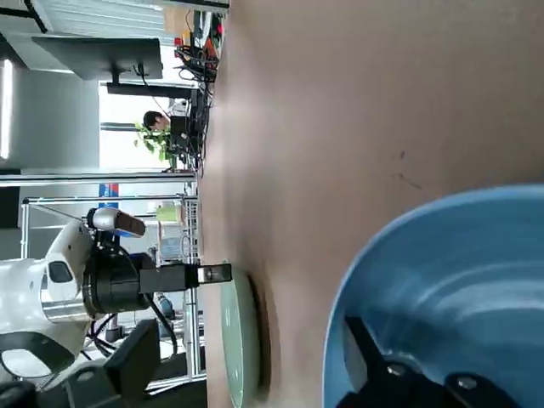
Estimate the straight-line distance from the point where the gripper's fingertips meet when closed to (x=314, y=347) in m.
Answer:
0.101

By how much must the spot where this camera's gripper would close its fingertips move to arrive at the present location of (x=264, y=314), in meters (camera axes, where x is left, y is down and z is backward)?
(0.001, 0.071, -0.222)

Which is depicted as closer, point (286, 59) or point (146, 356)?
point (146, 356)

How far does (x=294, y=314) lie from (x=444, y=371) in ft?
0.544

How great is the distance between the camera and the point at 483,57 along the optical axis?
0.328 feet

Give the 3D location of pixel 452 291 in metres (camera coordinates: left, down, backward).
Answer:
(-0.063, 0.030, -0.114)

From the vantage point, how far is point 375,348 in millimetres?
111

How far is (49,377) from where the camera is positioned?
1.331ft

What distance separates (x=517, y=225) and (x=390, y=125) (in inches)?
2.79

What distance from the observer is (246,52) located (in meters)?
0.428

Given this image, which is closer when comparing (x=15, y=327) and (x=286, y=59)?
(x=286, y=59)

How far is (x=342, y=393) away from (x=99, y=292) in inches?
13.86

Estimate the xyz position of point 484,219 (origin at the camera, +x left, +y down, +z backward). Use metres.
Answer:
(-0.061, 0.004, -0.094)

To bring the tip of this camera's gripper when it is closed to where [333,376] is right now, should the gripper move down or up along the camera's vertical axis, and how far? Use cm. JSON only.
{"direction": "down", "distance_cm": 2.6}

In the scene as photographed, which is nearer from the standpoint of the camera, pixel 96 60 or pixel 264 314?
pixel 264 314

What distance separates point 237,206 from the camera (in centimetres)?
53.6

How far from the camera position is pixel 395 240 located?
0.390 feet

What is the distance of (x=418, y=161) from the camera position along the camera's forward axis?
129 mm

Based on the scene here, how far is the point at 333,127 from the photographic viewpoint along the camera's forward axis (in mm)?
198

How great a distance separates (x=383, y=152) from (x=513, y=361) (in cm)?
9.1

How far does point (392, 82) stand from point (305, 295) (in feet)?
0.540

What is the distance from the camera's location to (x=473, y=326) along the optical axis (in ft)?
0.358

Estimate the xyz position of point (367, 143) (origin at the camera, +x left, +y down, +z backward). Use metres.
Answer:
(-0.047, -0.031, -0.163)

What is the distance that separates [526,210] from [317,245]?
0.486 ft

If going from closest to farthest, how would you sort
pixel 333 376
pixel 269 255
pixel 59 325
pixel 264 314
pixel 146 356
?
1. pixel 146 356
2. pixel 333 376
3. pixel 269 255
4. pixel 264 314
5. pixel 59 325

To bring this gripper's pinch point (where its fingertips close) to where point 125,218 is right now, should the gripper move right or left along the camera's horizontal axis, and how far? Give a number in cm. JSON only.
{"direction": "left", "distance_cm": 18.3}

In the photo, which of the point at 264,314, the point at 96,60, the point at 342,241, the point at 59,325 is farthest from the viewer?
the point at 96,60
